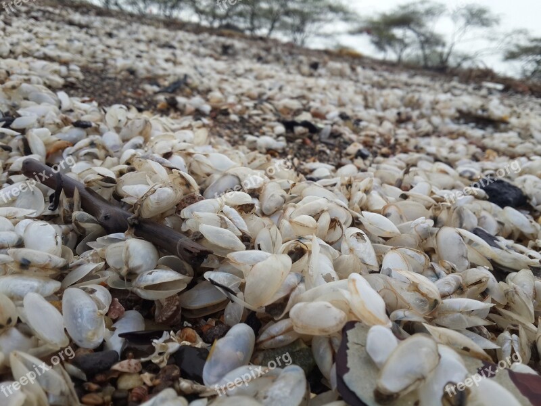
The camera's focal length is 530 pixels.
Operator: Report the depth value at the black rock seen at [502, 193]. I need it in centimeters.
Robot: Depth: 35.9 centimeters.
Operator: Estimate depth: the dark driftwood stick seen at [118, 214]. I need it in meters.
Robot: Looks like 0.236 meters.
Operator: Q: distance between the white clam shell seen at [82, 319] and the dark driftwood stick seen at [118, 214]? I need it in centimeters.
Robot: They're about 6.1 centimeters apart.
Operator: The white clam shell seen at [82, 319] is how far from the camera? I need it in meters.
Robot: The white clam shell seen at [82, 319] sits about 0.187 meters away.
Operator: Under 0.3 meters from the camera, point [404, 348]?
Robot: yes
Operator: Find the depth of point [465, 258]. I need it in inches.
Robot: It's about 9.7 inches away.
